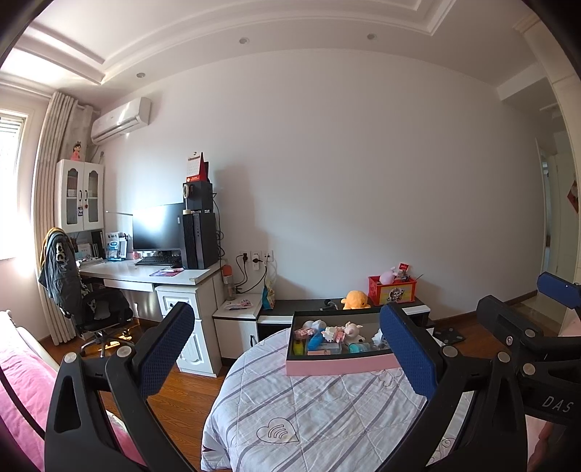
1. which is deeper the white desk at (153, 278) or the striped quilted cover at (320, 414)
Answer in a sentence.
Seen from the camera, of the white desk at (153, 278) and the striped quilted cover at (320, 414) the further one is the white desk.
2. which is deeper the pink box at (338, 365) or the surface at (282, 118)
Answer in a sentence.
Seen from the camera, of the pink box at (338, 365) and the surface at (282, 118) the further one is the surface at (282, 118).
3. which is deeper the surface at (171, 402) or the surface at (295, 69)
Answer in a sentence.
Seen from the camera, of the surface at (171, 402) and the surface at (295, 69) the further one is the surface at (295, 69).
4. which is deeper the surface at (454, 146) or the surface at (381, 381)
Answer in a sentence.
Seen from the camera, of the surface at (454, 146) and the surface at (381, 381) the further one is the surface at (454, 146).
